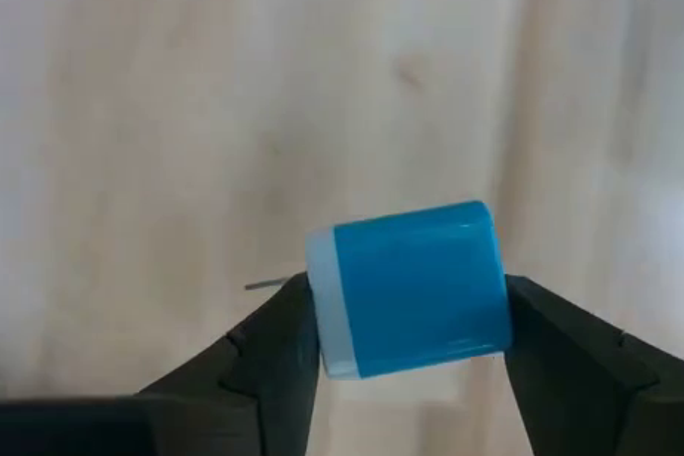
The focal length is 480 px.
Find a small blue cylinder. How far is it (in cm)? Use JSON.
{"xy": [412, 305], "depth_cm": 9.4}
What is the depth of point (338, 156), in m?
0.154
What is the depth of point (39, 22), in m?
0.136
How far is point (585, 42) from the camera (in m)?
0.164
